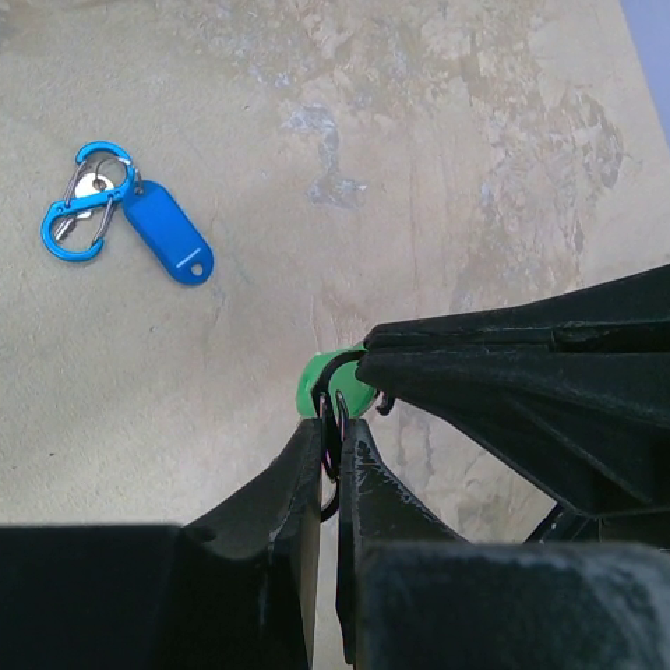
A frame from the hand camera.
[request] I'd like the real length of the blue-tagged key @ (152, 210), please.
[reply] 1.9 in
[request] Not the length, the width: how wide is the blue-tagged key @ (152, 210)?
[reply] 0.8 in
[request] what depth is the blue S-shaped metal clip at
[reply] 8.3 in
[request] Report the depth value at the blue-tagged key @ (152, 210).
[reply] 8.9 in
